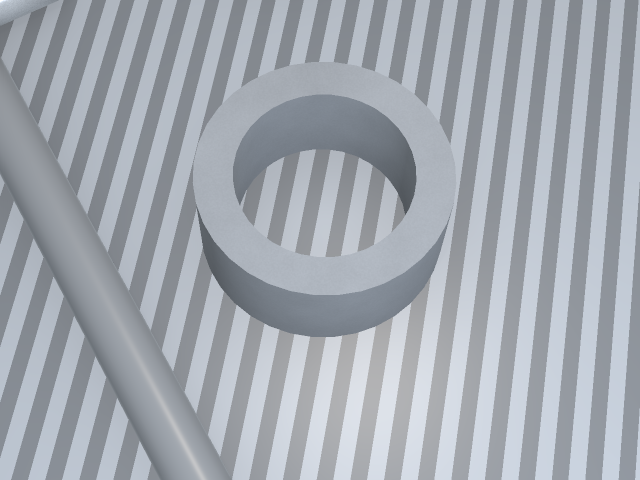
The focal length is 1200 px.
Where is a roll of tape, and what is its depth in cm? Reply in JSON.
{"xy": [335, 123], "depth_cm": 53.2}
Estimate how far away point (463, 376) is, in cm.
51.0
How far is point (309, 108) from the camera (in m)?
0.52
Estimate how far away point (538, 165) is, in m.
0.55
